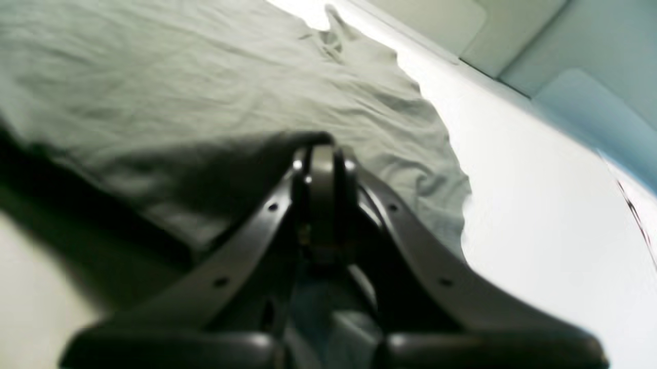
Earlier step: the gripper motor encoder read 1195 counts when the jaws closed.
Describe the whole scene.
A black gripper reaches in from the bottom of the view and its closed jaws meet a piece of grey-green fabric. The fabric is spread over a white surface, with part of it bunched up or lifted near the gripper. Pale grey-green and bluish shapes are visible beyond the surface at the upper right.
Next: depth of the spot @ (205, 77) minus depth of the spot at (18, 352).
0.148m
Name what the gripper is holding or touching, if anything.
Grey-green fabric.
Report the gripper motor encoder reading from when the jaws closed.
1195 counts.
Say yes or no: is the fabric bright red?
No.
